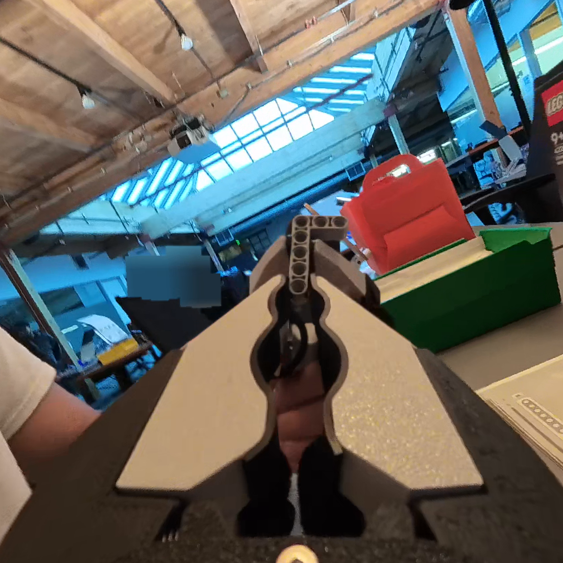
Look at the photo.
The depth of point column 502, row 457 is 6.3 cm.
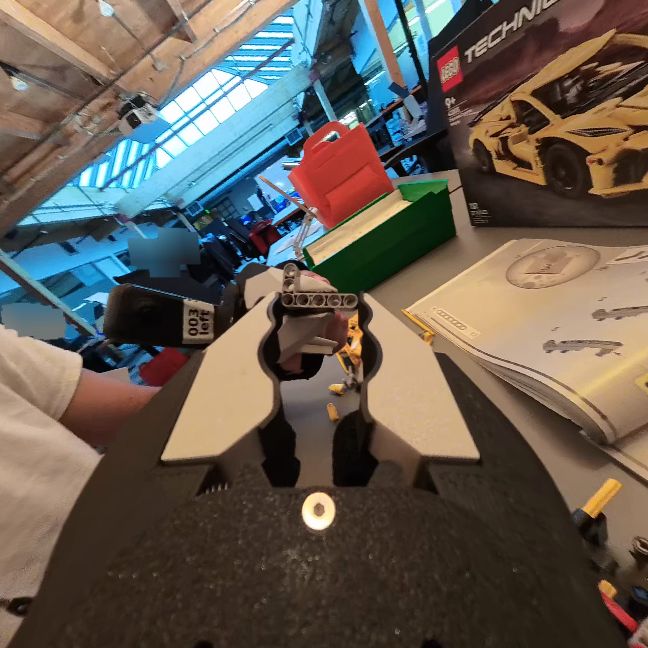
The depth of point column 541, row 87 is 29.8 cm.
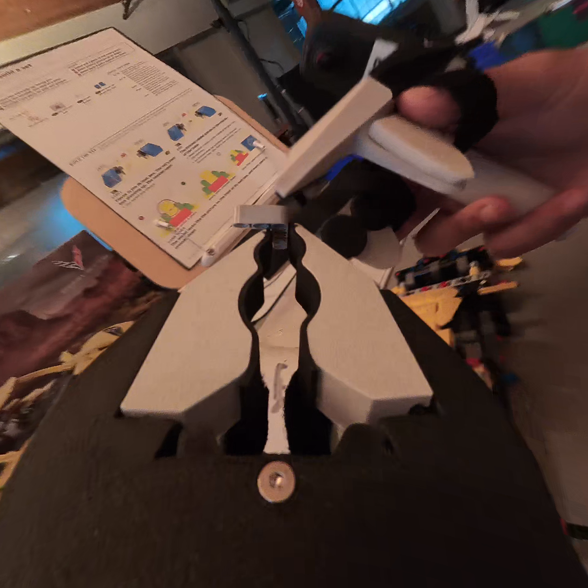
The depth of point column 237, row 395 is 7.1 cm.
